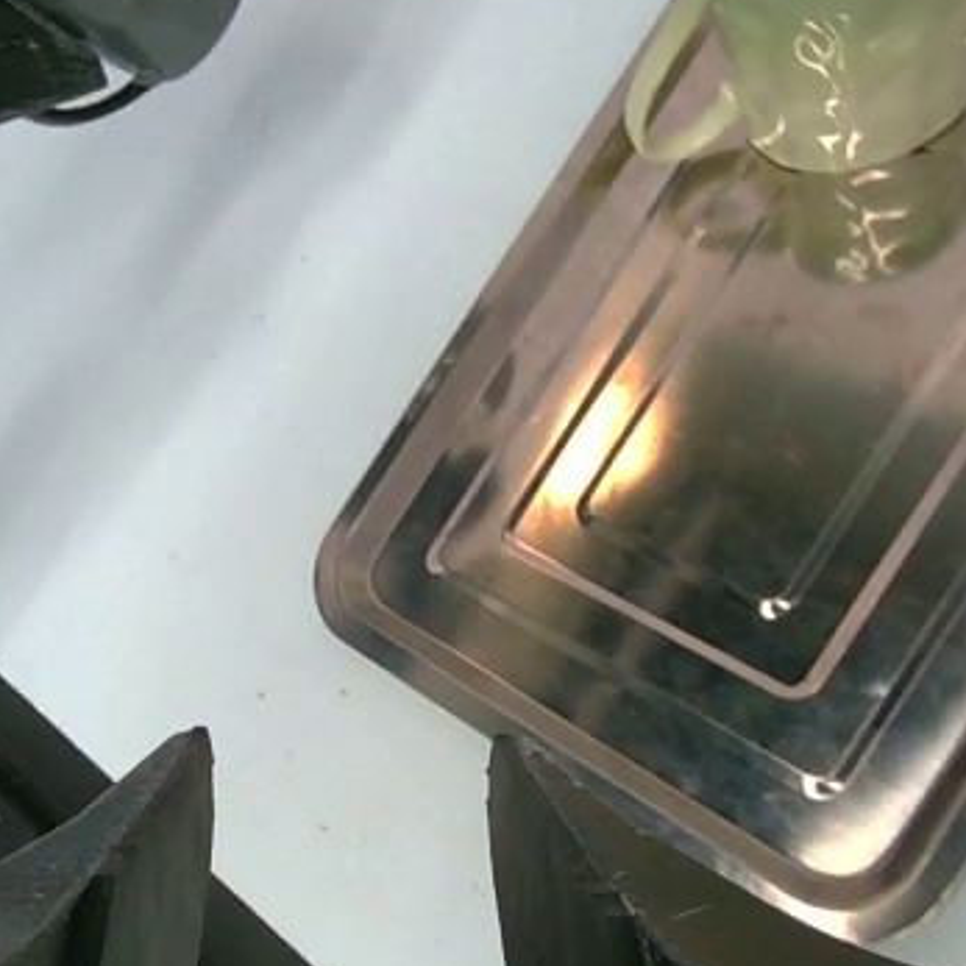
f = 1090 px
Say right or left: where is the mug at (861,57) relative to the gripper jaws in the photo? Right.
Could the fingertips reach the metal tray at (780,485) by traveling at most 0.2 m in a straight line? No.
In image coordinates, must the metal tray at (780,485) move up or down to reach the mug? Up.
